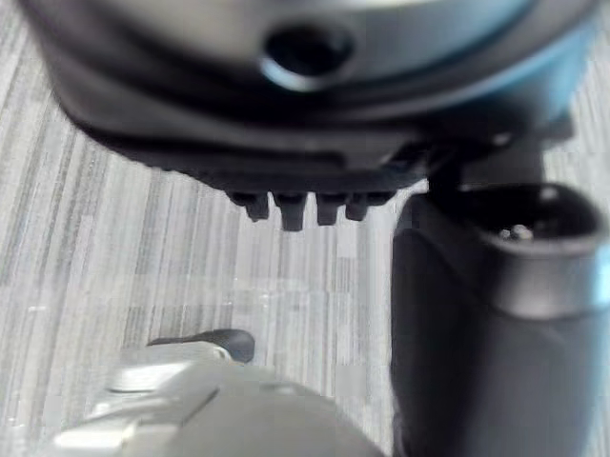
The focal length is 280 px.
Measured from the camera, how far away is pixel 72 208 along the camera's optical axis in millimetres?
467

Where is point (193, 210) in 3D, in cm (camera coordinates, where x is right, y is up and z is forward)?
(-22.7, 6.4, 51.6)

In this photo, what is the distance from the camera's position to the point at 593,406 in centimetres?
6.2

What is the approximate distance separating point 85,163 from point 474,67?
0.621m

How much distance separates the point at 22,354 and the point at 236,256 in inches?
13.75

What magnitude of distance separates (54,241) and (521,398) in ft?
2.019

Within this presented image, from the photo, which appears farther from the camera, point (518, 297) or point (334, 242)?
point (334, 242)

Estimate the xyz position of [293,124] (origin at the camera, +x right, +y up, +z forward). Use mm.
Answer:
(-4, 19, 43)

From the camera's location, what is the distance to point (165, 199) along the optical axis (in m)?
0.506

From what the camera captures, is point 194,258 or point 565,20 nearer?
point 565,20

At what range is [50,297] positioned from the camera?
1.453 ft

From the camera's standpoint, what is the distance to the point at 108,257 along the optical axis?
47.1cm

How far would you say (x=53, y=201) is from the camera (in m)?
0.462

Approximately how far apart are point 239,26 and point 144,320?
540 mm

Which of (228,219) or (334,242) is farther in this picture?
(334,242)

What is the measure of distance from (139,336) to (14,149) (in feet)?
1.229

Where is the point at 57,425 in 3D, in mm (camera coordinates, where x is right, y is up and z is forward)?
(-398, -274, 424)

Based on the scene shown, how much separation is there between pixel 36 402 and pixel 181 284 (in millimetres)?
266

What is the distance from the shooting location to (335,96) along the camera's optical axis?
0.042 meters

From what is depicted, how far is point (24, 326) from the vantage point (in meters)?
0.428

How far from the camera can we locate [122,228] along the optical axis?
0.482m
